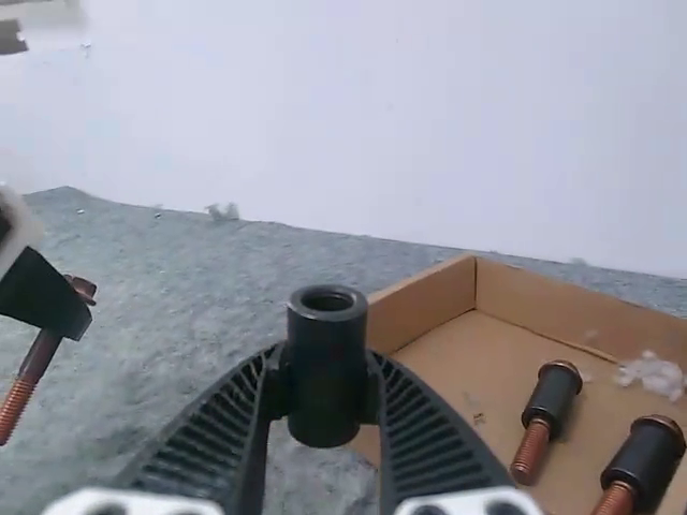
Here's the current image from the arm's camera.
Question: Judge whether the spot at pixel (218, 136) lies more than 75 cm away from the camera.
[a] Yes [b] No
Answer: [b]

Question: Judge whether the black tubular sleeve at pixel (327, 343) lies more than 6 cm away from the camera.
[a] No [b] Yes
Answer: [b]

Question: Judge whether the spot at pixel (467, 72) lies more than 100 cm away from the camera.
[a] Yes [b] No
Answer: [b]

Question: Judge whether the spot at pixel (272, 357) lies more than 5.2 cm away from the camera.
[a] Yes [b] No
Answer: [a]

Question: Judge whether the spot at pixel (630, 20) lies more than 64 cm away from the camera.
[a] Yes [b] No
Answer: [b]

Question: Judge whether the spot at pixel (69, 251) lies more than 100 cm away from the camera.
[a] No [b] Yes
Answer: [a]

